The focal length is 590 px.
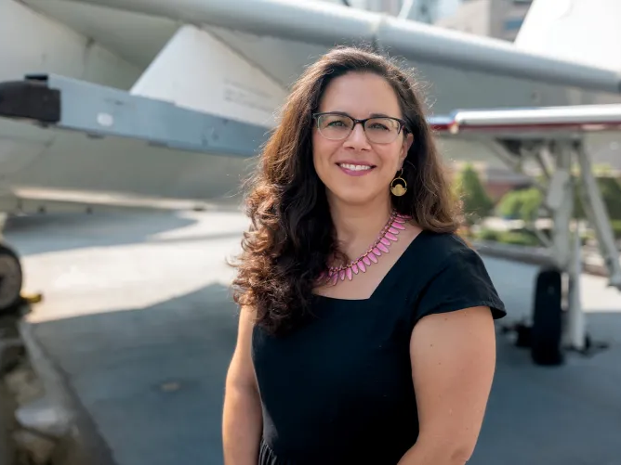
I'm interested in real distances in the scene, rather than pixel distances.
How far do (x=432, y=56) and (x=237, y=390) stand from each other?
12.9 feet

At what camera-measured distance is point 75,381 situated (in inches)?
209

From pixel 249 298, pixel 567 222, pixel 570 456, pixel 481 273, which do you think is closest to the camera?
pixel 481 273

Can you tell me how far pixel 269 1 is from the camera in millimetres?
4563

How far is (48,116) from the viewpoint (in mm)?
3090

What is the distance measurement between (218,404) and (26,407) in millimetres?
1504

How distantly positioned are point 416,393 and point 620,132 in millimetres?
4654

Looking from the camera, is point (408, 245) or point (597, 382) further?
point (597, 382)

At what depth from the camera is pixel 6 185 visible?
5.03 m

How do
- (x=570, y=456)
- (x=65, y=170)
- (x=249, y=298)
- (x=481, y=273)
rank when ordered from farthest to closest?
(x=65, y=170)
(x=570, y=456)
(x=249, y=298)
(x=481, y=273)

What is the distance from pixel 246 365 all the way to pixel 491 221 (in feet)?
85.3

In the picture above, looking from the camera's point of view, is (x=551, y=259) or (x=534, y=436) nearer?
(x=534, y=436)

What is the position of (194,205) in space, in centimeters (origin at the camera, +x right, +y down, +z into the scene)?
(-147, -34, 751)

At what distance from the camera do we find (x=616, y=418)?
15.5ft

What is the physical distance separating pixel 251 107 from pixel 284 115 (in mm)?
3364

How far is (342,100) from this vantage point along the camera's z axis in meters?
1.54

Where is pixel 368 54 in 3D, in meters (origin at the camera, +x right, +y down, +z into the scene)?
(0.16, -0.48, 1.59)

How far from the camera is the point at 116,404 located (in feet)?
15.8

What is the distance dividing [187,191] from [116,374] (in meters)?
1.98

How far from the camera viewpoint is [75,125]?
3.26m

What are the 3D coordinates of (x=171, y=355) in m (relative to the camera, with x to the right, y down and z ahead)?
(-1.43, 1.26, 6.07)

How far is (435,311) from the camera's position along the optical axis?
1331mm

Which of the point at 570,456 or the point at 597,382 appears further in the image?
the point at 597,382
